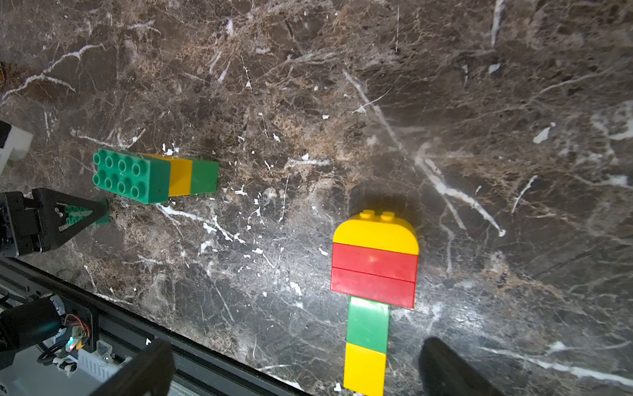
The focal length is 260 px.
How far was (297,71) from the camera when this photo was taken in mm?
245

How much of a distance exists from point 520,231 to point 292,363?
0.234 m

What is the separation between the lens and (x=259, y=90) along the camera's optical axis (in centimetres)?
25.9

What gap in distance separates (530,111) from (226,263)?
0.972 ft

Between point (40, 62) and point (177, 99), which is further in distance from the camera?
point (40, 62)

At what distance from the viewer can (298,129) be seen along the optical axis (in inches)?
9.79

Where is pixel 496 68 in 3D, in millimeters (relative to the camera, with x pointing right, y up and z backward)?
(126, 85, -197)

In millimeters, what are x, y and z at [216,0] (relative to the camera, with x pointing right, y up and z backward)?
(-105, 192, -267)

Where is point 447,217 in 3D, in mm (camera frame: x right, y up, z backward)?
(102, -15, -214)

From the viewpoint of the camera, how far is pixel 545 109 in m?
0.190

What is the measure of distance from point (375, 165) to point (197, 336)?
11.34 inches

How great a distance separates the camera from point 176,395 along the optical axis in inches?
12.83

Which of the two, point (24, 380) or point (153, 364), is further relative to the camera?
point (24, 380)

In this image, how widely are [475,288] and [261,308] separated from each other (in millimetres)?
200

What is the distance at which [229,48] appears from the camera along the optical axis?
0.874 ft

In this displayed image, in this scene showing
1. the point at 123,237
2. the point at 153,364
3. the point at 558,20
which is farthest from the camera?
the point at 123,237

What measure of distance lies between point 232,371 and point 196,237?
15.3 cm

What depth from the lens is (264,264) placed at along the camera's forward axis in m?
0.272

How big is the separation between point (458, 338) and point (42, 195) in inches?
17.22

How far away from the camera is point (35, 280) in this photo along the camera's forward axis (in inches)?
16.61

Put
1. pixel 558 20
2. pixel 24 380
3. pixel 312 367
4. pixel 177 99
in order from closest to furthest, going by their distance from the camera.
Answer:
1. pixel 558 20
2. pixel 312 367
3. pixel 177 99
4. pixel 24 380

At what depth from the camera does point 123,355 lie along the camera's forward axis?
0.364m

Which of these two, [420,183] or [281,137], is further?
[281,137]
